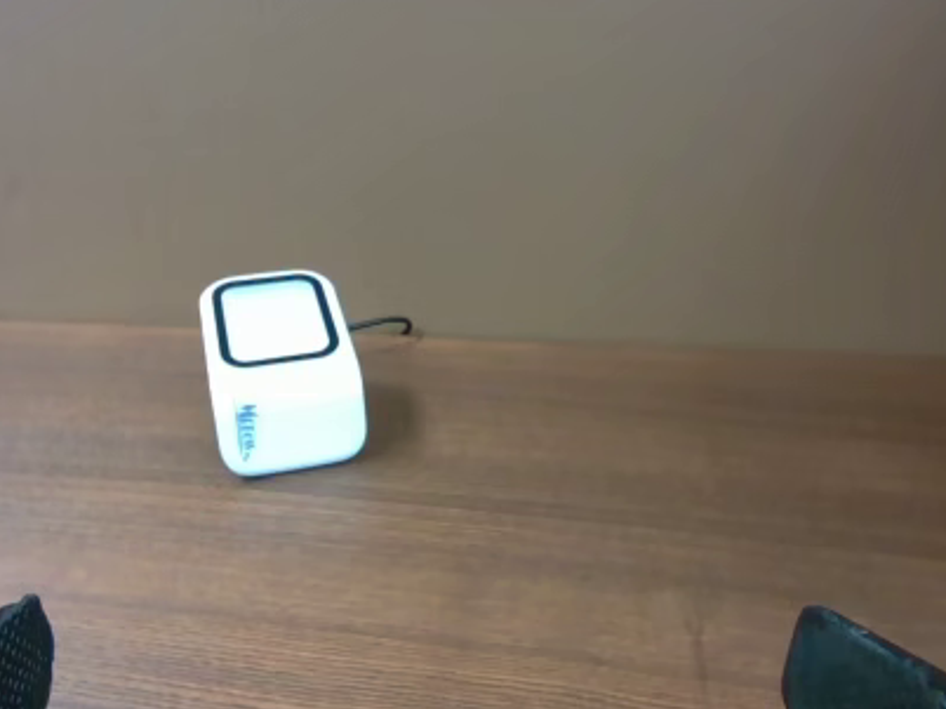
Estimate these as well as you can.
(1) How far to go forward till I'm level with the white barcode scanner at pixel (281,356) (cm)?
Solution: 34.8 cm ahead.
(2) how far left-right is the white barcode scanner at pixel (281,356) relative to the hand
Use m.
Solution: 0.085 m left.
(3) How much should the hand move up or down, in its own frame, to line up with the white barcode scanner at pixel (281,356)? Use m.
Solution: Move the gripper 0.116 m down.
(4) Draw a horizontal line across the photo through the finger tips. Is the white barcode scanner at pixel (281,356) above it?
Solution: Yes.
